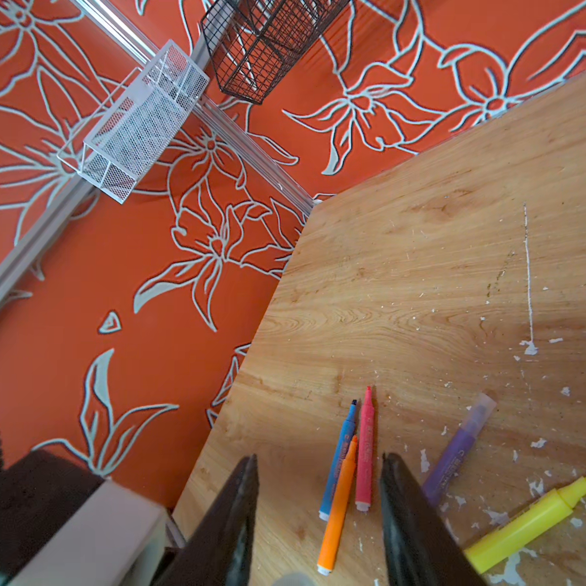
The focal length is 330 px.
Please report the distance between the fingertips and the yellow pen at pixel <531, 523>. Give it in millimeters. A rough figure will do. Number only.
227
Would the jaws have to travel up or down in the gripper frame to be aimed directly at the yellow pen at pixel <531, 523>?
down
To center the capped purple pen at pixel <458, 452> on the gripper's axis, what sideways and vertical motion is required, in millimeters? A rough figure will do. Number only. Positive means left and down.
(-124, 166)
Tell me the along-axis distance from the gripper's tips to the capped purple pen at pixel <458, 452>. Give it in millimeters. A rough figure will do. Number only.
132
